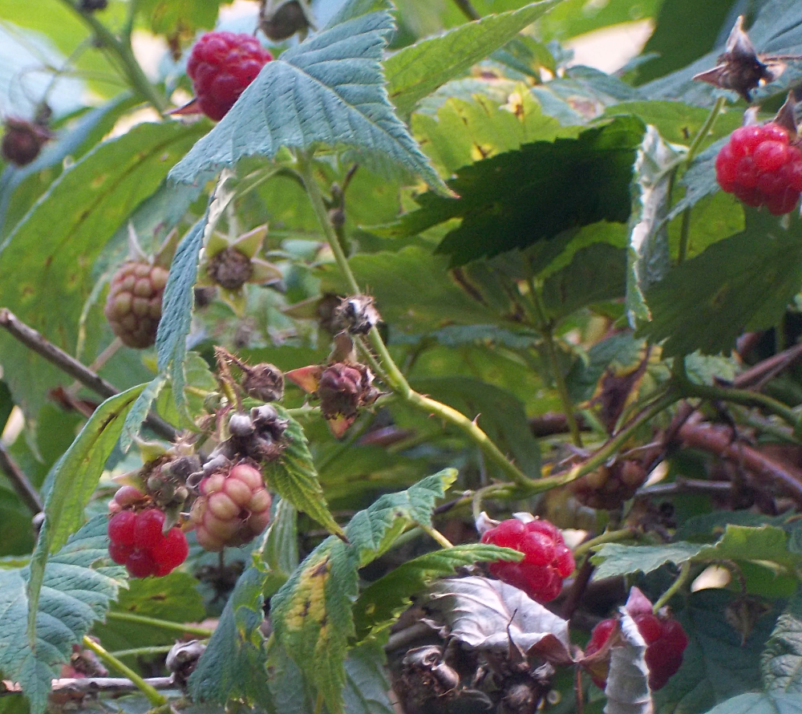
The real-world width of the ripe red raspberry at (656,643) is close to 0.8 inches.
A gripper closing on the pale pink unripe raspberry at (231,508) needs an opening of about 0.7 inches.
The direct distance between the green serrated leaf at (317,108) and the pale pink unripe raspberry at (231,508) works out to 3.2 inches.
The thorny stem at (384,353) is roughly 0.1 inches across.
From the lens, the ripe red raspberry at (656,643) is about 10.5 inches away.
